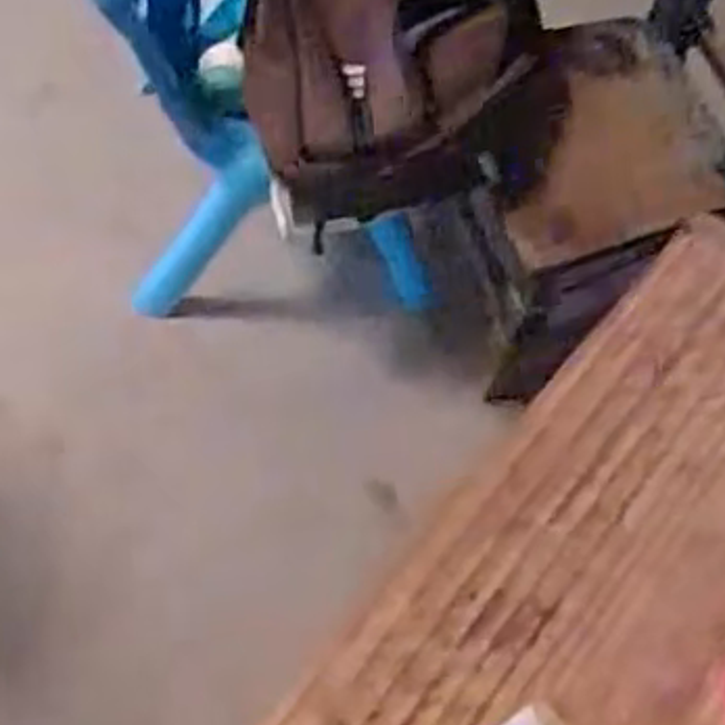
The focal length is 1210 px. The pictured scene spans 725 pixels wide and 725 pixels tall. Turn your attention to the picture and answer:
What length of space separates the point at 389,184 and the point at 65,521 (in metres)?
0.587

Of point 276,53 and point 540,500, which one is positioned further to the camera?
point 276,53

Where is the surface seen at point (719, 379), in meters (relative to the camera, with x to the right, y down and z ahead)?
(0.247, 0.013, 0.859)

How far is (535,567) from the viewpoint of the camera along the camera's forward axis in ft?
2.558

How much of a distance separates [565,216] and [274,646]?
24.42 inches

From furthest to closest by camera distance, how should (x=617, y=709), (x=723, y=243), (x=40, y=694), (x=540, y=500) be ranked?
(x=40, y=694)
(x=723, y=243)
(x=540, y=500)
(x=617, y=709)

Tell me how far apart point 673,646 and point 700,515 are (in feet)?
0.321

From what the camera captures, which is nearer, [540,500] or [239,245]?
[540,500]

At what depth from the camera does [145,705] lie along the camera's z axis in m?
1.420

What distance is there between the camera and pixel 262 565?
1.473 metres

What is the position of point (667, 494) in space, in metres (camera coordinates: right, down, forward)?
(0.203, 0.089, 0.817)

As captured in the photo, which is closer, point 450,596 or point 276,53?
point 450,596

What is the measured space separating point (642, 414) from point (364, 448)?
65.3 centimetres

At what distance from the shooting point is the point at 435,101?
1.221m

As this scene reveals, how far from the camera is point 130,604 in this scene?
4.788 ft

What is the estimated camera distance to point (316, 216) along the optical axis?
126.2cm

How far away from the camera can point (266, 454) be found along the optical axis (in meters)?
1.476

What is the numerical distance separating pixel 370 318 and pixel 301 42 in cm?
34.7

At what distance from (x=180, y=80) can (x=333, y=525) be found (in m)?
0.555

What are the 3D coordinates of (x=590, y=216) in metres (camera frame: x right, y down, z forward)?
(0.228, -0.146, 1.251)

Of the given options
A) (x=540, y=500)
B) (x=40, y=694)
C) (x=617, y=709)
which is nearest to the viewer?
(x=617, y=709)

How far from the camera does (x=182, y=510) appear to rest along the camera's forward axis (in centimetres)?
147.8

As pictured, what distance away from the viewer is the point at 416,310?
1.445 meters
